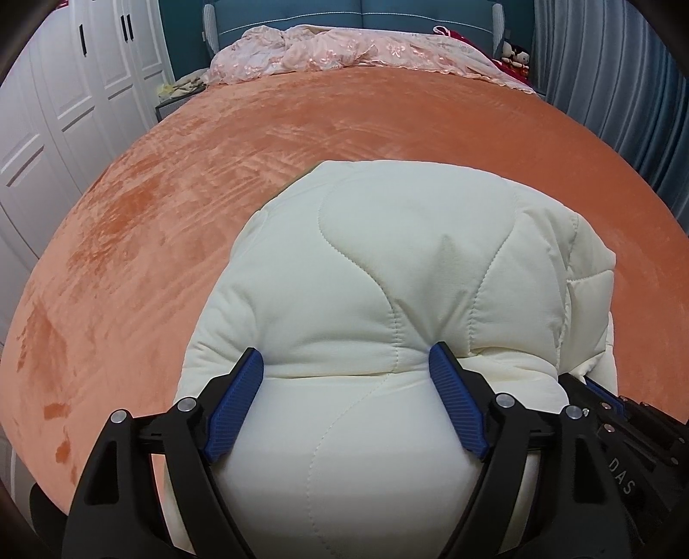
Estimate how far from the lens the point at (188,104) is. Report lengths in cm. The depth is 75.3 centimeters.
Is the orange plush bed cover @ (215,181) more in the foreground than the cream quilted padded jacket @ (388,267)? no
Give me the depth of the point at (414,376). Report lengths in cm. Approximately 10.5 centimeters.
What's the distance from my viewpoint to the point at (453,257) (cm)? It's 10.8 centimeters away.
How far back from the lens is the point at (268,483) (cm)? Roughly 6.5 centimeters.
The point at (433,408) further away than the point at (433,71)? no
